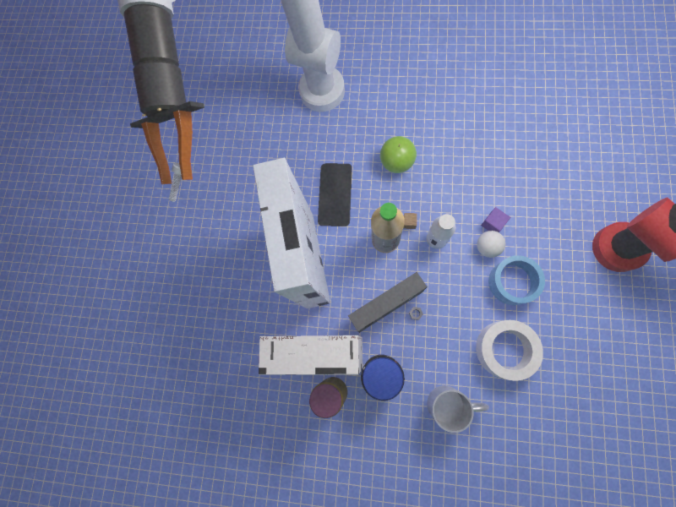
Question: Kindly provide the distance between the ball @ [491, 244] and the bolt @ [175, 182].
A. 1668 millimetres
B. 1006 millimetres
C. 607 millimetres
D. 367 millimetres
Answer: C. 607 millimetres

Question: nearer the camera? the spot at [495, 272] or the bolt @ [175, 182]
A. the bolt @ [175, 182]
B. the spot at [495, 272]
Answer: A. the bolt @ [175, 182]

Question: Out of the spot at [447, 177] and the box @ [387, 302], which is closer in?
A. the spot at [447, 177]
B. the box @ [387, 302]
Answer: B. the box @ [387, 302]

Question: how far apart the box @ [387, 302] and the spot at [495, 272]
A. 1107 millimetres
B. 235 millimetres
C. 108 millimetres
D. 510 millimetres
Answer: B. 235 millimetres

